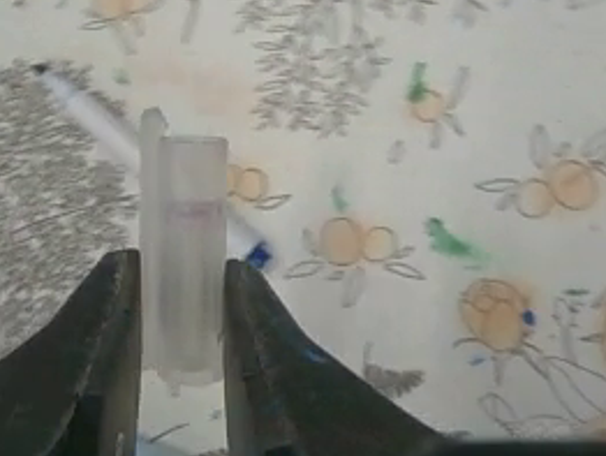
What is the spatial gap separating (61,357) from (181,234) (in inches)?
1.95

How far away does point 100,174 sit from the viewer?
0.258m

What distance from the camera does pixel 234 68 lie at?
251 mm

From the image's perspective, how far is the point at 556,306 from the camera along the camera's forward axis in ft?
0.805

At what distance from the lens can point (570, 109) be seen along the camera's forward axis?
0.241 metres

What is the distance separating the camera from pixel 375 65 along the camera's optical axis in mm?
246

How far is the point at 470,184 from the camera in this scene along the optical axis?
9.67 inches

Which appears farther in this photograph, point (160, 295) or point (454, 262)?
point (454, 262)

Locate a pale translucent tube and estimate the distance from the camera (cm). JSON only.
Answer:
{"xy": [188, 195], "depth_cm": 14.3}

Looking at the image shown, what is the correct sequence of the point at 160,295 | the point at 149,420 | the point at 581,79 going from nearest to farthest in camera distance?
the point at 160,295 → the point at 581,79 → the point at 149,420

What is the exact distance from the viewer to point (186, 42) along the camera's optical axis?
25.2cm

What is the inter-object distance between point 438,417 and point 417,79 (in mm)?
90

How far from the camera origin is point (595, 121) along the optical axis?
241mm

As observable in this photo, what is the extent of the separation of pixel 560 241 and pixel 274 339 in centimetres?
15.5

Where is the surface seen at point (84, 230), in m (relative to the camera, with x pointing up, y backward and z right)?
(-0.001, -0.260, -0.064)

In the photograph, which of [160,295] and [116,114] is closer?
[160,295]

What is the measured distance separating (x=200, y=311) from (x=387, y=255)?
11.1cm

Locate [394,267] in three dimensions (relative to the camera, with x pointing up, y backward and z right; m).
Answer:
(-0.010, -0.250, 0.024)
